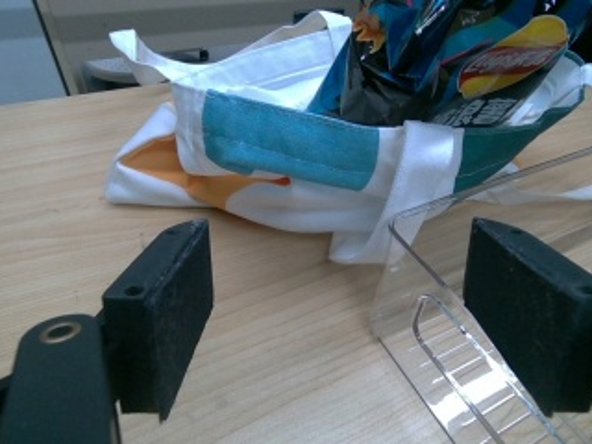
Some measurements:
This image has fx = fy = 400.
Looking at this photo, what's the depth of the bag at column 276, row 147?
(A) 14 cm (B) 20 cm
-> B
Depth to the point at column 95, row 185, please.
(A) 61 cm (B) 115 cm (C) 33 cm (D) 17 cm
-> C
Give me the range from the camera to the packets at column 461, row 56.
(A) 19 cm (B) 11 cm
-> A
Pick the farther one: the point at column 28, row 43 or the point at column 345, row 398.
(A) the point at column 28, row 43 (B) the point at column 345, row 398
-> A
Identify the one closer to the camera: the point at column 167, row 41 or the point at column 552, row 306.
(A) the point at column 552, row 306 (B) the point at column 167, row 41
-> A
